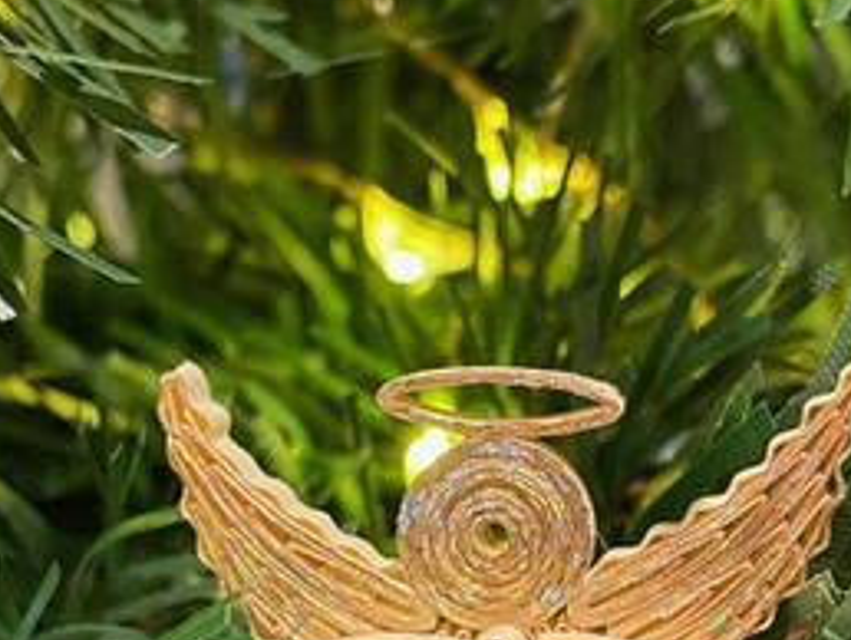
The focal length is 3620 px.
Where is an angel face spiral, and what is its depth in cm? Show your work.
Position in the image: (496, 532)
Edge pixels: (400, 549), (592, 516)
Apparent size = √((592 − 400)² + (549 − 516)²) = 195 px
True size ≈ 1.9 cm
Distance = focal length × true size / apparent size = 3620 × 1.9 / 195 = 35.3 cm
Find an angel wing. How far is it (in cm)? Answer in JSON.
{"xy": [733, 542], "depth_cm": 34.2}
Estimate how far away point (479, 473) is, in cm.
35.4
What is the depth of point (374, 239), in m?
0.456
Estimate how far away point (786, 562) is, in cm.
34.3
